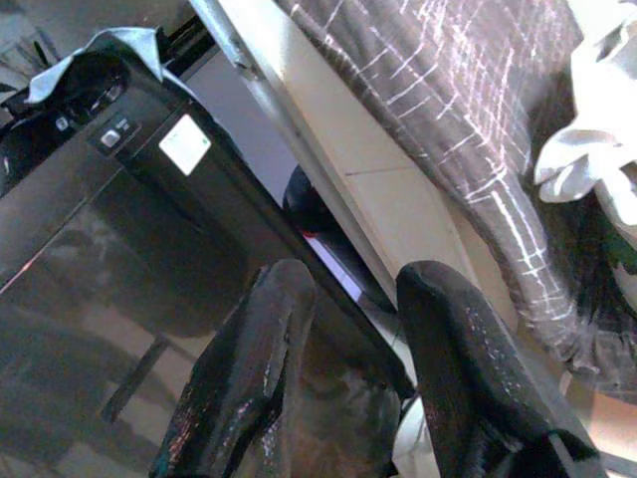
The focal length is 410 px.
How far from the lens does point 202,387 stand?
0.062 meters

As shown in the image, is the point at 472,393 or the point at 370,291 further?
the point at 370,291

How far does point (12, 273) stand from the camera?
0.330 meters

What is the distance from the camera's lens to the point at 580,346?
1.356 feet

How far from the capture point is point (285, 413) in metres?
0.065

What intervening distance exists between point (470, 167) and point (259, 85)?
1.041ft

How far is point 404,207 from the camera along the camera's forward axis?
585 mm

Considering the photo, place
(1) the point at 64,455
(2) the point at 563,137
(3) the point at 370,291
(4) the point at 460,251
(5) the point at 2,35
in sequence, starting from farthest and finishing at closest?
(5) the point at 2,35 → (3) the point at 370,291 → (4) the point at 460,251 → (1) the point at 64,455 → (2) the point at 563,137

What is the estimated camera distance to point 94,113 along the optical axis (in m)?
0.412

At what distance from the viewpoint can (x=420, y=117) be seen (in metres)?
0.297

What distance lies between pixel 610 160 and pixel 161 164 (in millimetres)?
408

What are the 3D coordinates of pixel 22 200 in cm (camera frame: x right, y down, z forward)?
(-25.5, -3.9, 34.2)

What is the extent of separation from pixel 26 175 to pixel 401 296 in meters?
0.380

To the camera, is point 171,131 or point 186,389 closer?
point 186,389

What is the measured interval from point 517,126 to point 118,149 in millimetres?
389

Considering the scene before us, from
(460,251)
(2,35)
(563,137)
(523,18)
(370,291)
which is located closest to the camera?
(563,137)

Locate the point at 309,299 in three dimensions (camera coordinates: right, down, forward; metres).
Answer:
(-0.003, 0.013, 0.094)

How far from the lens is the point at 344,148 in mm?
551

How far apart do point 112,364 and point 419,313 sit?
0.383 metres

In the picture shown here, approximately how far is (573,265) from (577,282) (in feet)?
0.063

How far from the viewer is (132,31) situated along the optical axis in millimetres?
432

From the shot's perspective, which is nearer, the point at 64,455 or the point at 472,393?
the point at 472,393

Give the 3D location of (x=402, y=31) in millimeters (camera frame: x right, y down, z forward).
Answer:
(57, -147, 272)
